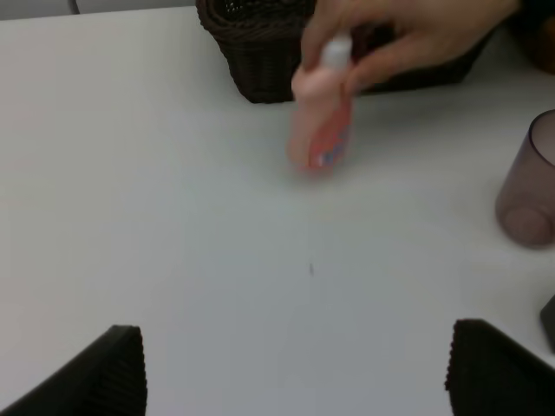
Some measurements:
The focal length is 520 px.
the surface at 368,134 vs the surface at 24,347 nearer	surface at 24,347
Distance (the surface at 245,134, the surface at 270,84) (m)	0.06
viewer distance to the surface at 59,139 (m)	0.53
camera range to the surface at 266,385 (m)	0.38
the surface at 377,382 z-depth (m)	0.38
